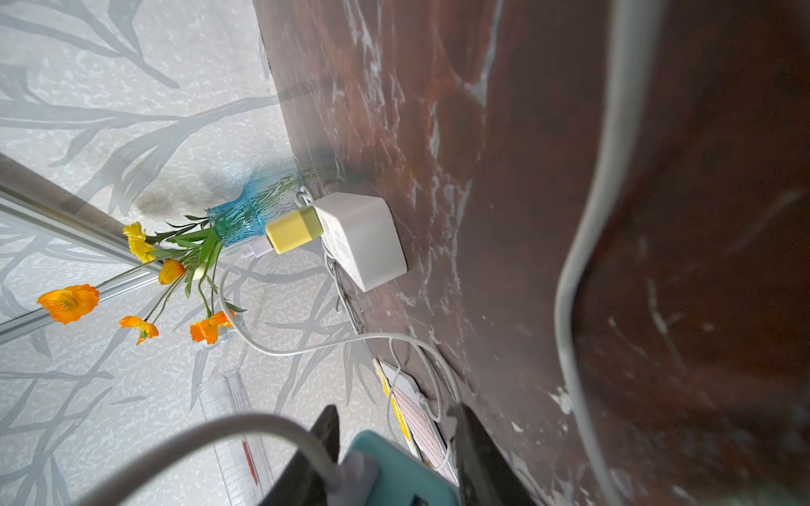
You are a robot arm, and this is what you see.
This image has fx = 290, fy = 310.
Question: Is the statement 'the yellow charger is to the left of the gripper, as the camera sees it' true or false?
Answer: true

Question: If a plan requires the yellow charger to be right of the gripper in the camera view, is that requirement met?
Answer: no

Question: If the yellow charger and the teal charger block @ [406, 482] were towed in a line straight toward the camera, would the yellow charger be in front?
Answer: no

Question: Is `depth(the teal charger block @ [406, 482]) - depth(the yellow charger)` positive or negative?
Answer: negative

Question: If y coordinates were measured upward from the bottom edge of the photo, which of the yellow charger or the teal charger block @ [406, 482] would have the larger y?
Answer: the yellow charger

